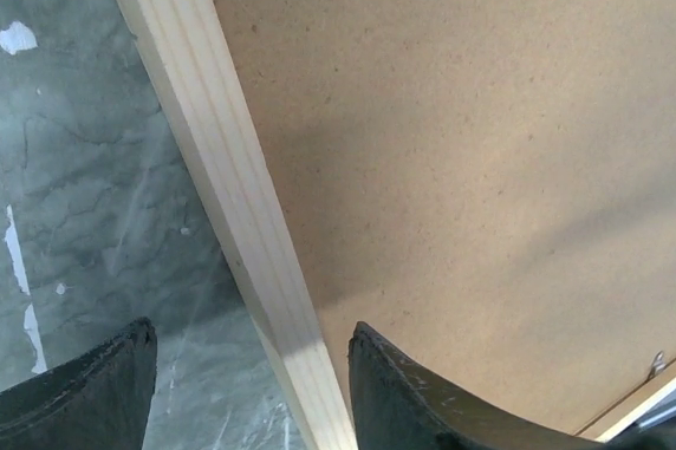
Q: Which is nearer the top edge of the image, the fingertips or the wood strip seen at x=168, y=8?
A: the wood strip seen at x=168, y=8
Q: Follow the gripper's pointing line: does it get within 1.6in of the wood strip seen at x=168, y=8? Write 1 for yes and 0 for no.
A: 0
